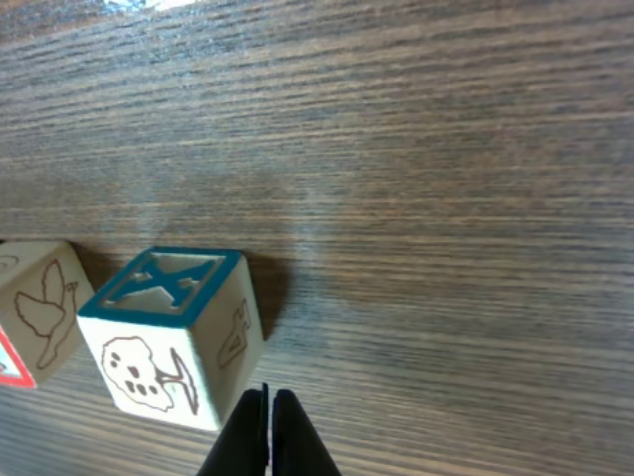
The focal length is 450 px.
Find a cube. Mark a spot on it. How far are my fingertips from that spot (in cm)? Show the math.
Where the fingertips would meet: at (268, 410), depth ≈ 9.5 cm
Cube: at (168, 321), depth ≈ 8.9 cm
Forward = object depth - fingertip depth = 8.9 - 9.5 = -0.6 cm
Right of the fingertips ≈ -2.0 cm
Down from the fingertips ≈ -2.0 cm
Straight-line distance = √(forward² + right² + down²) = √((-0.6)² + (-2.0)² + (-2.0)²) = 2.9 cm
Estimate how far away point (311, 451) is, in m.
0.065
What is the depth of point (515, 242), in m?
0.085
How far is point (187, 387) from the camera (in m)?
0.094
